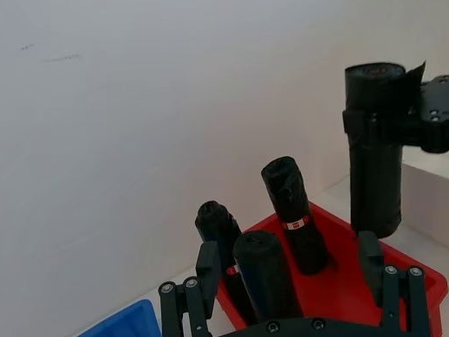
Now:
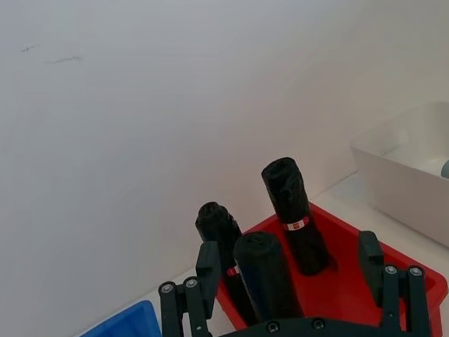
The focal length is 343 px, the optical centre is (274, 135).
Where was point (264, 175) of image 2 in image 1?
[264, 174]
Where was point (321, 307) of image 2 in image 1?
[321, 306]
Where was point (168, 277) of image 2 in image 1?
[168, 276]
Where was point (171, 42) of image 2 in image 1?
[170, 41]
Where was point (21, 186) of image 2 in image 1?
[20, 185]
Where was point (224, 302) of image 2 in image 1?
[224, 302]
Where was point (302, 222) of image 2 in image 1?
[301, 221]
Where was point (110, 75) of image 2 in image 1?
[109, 74]
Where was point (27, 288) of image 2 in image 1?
[26, 287]
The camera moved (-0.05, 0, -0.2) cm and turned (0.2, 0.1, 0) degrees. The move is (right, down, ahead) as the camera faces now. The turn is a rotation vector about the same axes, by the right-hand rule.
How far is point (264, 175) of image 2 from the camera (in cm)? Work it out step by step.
Match in image 1: (264, 174)
Lens distortion: small
With the camera's turn undone = (264, 174) rotated by (-0.2, -0.1, 0) degrees = (263, 175)
Disparity in x = 263 - 264 = -1 px, too small to triangulate
Estimated depth ≈ 40.3 cm
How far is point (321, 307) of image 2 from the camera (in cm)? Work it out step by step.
Match in image 1: (321, 306)
Lens distortion: small
With the camera's turn undone = (321, 306) rotated by (-0.2, -0.1, 0) degrees = (320, 307)
Disparity in x = 320 - 321 = -1 px, too small to triangulate
Estimated depth ≈ 40.9 cm
